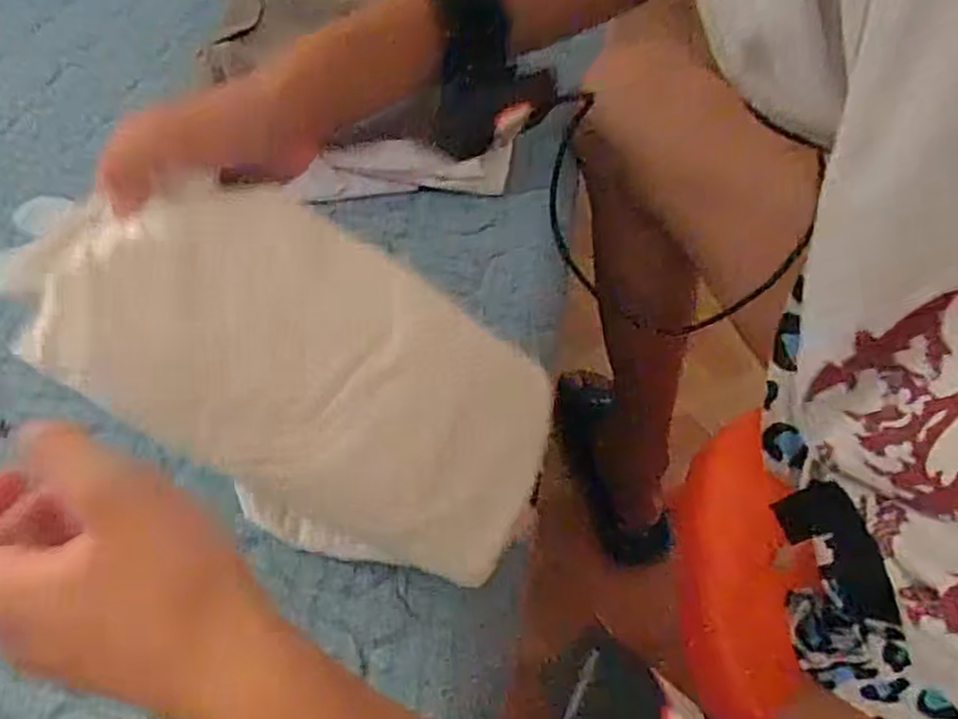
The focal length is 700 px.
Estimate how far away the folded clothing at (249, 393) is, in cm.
34.6
